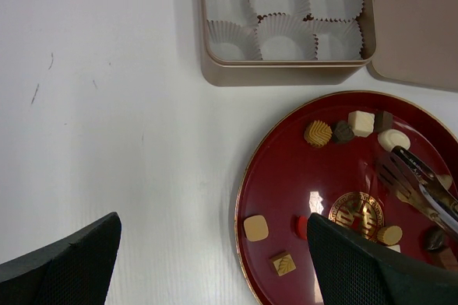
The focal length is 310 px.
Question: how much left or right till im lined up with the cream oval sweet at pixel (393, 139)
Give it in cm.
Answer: It comes to 21.0 centimeters to the right.

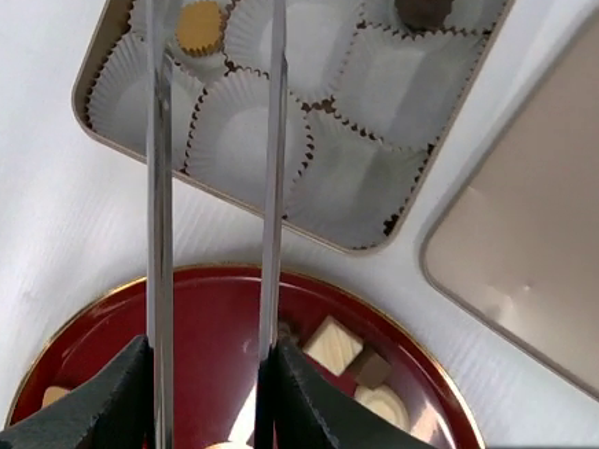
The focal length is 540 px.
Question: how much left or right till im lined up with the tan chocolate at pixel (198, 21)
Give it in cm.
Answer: It comes to 1.1 centimeters to the left.

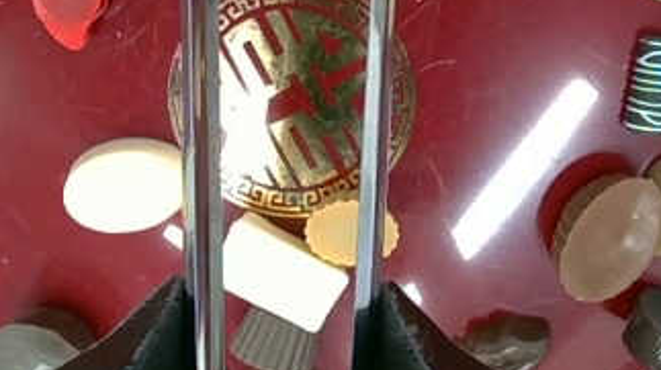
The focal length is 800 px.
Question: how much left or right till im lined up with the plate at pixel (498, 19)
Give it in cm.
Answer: It comes to 5.7 centimeters to the right.

